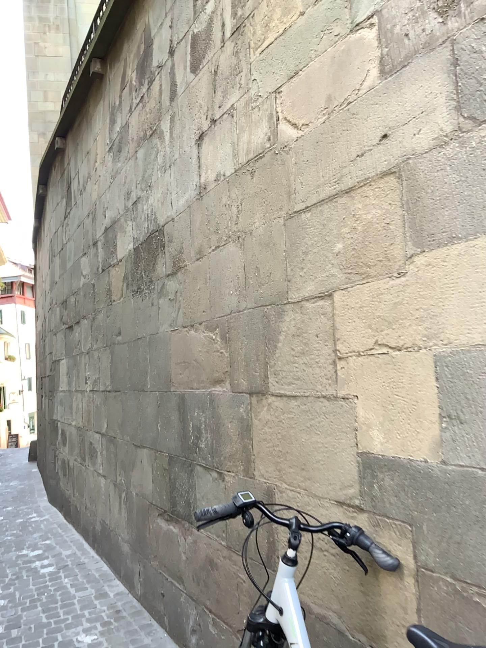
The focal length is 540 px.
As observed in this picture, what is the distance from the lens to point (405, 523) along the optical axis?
1527 mm

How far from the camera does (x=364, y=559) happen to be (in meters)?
1.66

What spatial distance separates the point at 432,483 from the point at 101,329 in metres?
3.49

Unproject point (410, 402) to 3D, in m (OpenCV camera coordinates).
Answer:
(0.46, 0.22, 1.52)

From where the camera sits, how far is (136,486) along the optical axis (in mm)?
3609

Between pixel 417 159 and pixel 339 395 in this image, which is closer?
pixel 417 159

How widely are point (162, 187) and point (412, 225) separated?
6.47ft

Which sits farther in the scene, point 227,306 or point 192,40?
point 192,40

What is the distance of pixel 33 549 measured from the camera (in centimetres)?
483

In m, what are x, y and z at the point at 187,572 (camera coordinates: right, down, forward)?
(-0.30, 1.30, 2.83)

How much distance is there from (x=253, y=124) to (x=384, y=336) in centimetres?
117

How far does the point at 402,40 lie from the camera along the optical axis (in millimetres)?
1573

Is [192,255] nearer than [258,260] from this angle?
No

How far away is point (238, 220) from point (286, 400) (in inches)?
32.9

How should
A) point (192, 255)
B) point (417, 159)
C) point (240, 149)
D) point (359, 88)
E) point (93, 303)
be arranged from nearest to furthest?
point (417, 159), point (359, 88), point (240, 149), point (192, 255), point (93, 303)

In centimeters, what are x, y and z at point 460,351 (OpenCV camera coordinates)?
(55, 8, 137)

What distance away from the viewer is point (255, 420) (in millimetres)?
2227

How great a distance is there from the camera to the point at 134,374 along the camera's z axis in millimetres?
3705

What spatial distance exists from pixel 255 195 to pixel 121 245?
1903 millimetres

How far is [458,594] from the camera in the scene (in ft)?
4.47

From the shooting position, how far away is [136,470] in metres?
3.61

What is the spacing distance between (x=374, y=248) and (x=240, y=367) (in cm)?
89

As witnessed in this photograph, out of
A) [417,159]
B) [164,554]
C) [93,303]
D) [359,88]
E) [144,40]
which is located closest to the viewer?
[417,159]
